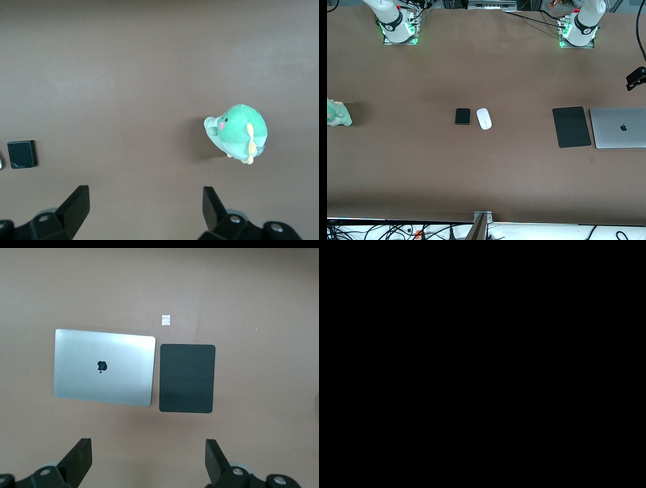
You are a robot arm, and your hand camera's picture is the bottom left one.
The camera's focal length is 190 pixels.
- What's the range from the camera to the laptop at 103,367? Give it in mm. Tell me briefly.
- Somewhere near 584 millimeters.
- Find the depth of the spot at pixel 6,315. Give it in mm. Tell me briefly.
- I'd estimate 591 millimeters.
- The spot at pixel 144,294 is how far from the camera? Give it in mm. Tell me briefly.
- Around 565 millimeters.
